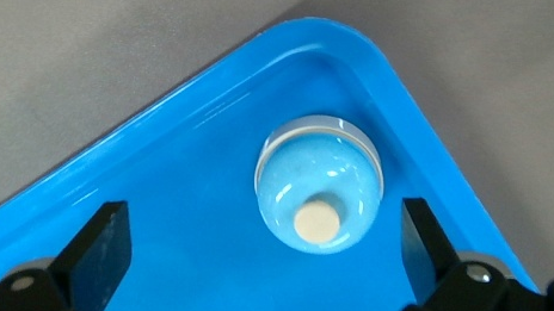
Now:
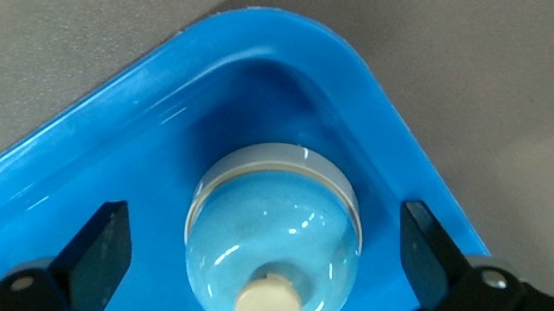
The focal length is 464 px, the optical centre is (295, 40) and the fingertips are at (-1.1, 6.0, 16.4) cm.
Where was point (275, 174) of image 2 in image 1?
[319, 135]
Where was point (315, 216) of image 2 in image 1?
[349, 165]
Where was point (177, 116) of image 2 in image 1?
[250, 95]
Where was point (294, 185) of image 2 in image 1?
[333, 143]
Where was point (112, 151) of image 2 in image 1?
[201, 121]
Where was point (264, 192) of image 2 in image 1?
[312, 147]
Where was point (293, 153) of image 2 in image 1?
[332, 122]
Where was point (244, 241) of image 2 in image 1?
[298, 179]
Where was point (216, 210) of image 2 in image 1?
[278, 160]
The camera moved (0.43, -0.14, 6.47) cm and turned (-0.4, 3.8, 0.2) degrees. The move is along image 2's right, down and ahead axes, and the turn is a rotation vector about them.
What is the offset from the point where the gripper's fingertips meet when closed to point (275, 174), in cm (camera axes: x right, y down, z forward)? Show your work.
In image 1: (319, 135)
Lens distortion: small
With the camera's turn undone = (319, 135) rotated by (0.4, -3.8, -0.2) degrees = (289, 131)
Disparity in y = 131 - 174 = -43 px
Pixels from centre = 131 - 40 = 91 px
Depth = (focal length * move down - pixels from centre * move ahead) / disparity = (464 * (-0.14) - 91 * 6.47) / (-43) = (-64.96 - 588.77) / (-43) = -653.73 / (-43) = 15.2 cm
Right of the camera = (x - centre x) * depth / focal length = (275 - 295) * 15.2 / 464 = -0.7 cm
Down from the camera = (y - centre y) * depth / focal length = (174 - 40) * 15.2 / 464 = 4.4 cm
Offset = (right, down, depth) - fingertips = (-0.7, 4.4, 15.2) - (-1.1, 6.0, 16.4) = (0.4, -1.6, -1.2) cm
Between the fingers? maybe
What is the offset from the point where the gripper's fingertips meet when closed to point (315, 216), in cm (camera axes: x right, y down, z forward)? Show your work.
In image 1: (349, 165)
Lens distortion: small
With the camera's turn undone = (349, 165) rotated by (0.4, -3.8, -0.2) degrees = (318, 161)
Disparity in y = 161 - 216 = -55 px
Pixels from centre = 161 - 40 = 121 px
Depth = (focal length * move down - pixels from centre * move ahead) / disparity = (464 * (-0.14) - 121 * 6.47) / (-55) = (-64.96 - 782.87) / (-55) = -847.83 / (-55) = 15.4 cm
Right of the camera = (x - centre x) * depth / focal length = (315 - 295) * 15.4 / 464 = 0.7 cm
Down from the camera = (y - centre y) * depth / focal length = (216 - 40) * 15.4 / 464 = 5.8 cm
Offset = (right, down, depth) - fingertips = (0.7, 5.8, 15.4) - (-1.1, 6.0, 16.4) = (1.8, -0.2, -1.0) cm
Between the fingers? yes
